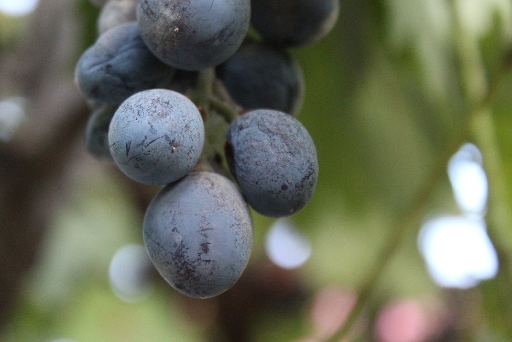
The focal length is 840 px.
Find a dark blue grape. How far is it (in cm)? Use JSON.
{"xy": [199, 234], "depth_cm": 13.6}
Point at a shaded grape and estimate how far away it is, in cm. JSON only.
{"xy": [272, 161], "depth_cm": 14.2}
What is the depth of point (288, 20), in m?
0.162
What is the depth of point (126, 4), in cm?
16.9
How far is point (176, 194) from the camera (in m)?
0.141
